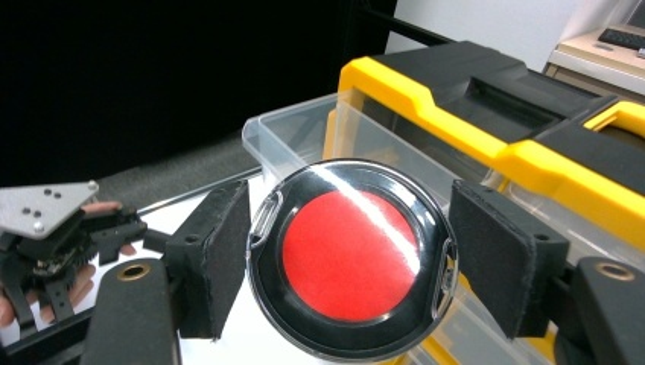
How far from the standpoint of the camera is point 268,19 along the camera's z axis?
57.88 inches

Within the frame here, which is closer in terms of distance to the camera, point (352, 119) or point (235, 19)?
point (352, 119)

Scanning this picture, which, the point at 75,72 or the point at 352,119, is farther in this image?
the point at 75,72

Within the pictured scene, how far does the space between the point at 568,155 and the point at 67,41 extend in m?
1.37

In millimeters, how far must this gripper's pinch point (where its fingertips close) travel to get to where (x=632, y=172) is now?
150

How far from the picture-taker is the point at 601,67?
1.04m

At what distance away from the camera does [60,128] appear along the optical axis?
3.942 ft

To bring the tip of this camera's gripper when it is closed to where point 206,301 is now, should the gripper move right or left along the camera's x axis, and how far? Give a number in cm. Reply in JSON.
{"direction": "left", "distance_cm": 3.3}

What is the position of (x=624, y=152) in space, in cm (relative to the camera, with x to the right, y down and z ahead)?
(16.1, -1.6, 17.5)

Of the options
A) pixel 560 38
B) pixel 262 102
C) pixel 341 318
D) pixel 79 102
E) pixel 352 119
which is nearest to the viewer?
pixel 341 318

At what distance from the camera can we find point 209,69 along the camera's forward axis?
1440mm

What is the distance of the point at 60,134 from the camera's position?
121.4 cm

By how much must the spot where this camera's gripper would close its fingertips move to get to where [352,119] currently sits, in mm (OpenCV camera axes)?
(13, -51, 123)

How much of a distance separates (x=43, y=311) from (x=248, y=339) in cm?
20.3

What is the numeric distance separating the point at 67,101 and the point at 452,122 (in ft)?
4.58

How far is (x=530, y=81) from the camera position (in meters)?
0.27

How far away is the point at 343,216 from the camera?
87mm

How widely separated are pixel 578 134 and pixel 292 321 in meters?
0.19

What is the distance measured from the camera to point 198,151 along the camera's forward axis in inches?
68.25

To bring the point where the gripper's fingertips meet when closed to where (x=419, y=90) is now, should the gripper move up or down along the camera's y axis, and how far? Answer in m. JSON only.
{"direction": "up", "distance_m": 0.065}

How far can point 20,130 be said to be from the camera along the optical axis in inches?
44.46

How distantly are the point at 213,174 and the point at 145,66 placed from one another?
1.818ft

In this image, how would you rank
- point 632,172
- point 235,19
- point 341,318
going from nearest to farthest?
point 341,318, point 632,172, point 235,19

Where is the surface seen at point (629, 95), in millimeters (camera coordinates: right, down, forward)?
(954, -271, 1021)

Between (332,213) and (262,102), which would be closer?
(332,213)

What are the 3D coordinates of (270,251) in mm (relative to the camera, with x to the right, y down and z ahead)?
(-14, 19, 91)
